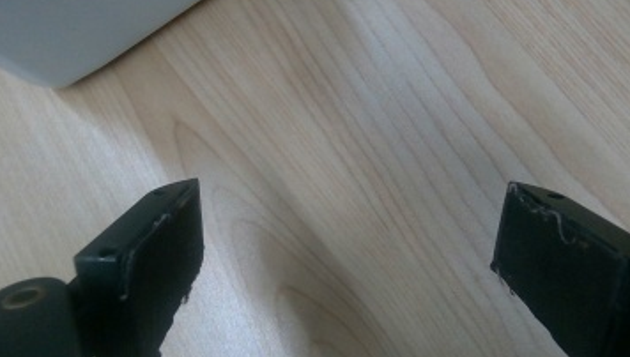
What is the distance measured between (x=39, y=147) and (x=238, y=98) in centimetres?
8.2

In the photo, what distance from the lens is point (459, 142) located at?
0.147 meters

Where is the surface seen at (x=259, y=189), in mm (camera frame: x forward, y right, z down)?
(146, -21, 4)

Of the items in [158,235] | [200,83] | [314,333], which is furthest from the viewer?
[200,83]

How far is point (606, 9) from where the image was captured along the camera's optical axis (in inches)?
6.14

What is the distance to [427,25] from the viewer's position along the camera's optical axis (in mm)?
157

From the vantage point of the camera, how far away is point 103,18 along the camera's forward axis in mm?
132

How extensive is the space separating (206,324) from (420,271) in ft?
0.260

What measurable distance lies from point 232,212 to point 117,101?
0.219 feet

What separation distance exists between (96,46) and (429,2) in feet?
0.429

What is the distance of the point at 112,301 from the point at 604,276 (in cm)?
8.4

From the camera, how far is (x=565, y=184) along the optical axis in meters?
0.143

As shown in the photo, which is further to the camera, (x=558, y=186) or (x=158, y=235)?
(x=558, y=186)

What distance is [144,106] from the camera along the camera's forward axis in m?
0.154

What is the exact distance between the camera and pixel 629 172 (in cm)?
14.3

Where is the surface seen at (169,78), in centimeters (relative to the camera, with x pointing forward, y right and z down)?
(15.6, -5.9, -4.1)

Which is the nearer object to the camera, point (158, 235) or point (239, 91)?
point (158, 235)

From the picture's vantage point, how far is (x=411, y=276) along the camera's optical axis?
138mm

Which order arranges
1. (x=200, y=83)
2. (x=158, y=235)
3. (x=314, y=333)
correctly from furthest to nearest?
(x=200, y=83)
(x=314, y=333)
(x=158, y=235)

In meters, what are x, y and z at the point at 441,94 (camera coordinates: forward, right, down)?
(0.151, 0.049, -0.033)

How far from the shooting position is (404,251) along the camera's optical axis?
0.458 ft

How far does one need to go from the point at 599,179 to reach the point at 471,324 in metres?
0.072
